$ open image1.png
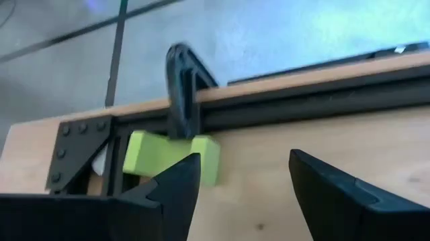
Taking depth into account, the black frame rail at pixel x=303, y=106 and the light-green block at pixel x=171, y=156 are 10.3 cm apart.
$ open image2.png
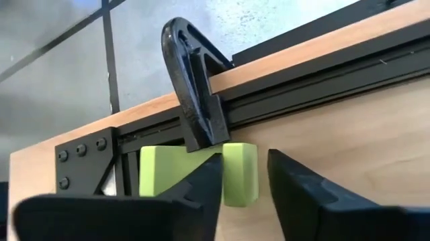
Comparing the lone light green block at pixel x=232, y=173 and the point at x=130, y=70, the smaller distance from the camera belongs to the lone light green block at pixel x=232, y=173.
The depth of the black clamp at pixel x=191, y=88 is 11.2 cm.
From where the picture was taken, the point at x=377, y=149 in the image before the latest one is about 13.7 cm away.
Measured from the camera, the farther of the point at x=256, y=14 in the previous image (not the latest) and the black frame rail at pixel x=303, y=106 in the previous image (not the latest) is the point at x=256, y=14 in the previous image (not the latest).
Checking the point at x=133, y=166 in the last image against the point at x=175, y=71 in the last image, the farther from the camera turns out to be the point at x=133, y=166 in the last image.
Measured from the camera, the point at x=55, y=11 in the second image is 191.5 cm away.
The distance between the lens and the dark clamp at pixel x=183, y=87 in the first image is 16.0 cm.
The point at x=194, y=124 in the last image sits 11.1 cm from the camera.
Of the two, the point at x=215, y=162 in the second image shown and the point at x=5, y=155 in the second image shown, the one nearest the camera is the point at x=215, y=162 in the second image shown.
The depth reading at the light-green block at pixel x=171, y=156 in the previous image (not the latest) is 16.7 cm.
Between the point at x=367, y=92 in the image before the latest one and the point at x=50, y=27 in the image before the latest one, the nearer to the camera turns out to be the point at x=367, y=92 in the image before the latest one.
